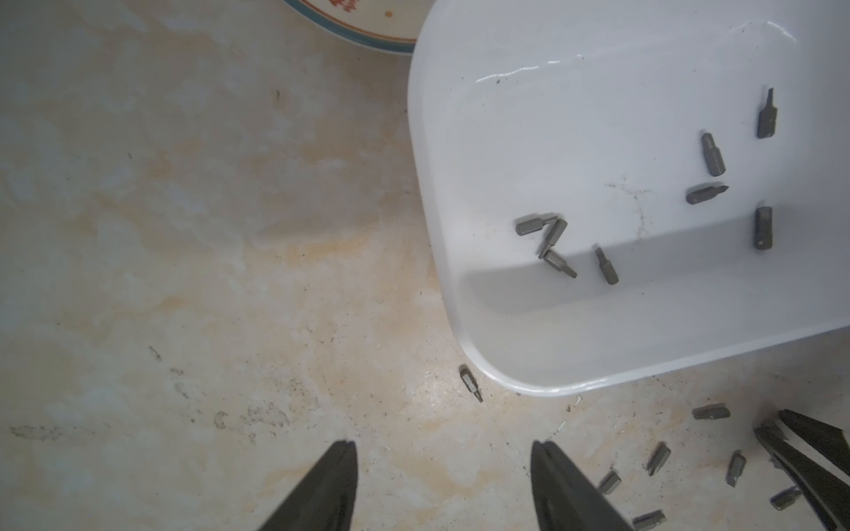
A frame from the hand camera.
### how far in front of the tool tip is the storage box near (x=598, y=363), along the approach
About 4.9cm

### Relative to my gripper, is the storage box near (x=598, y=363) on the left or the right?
Right

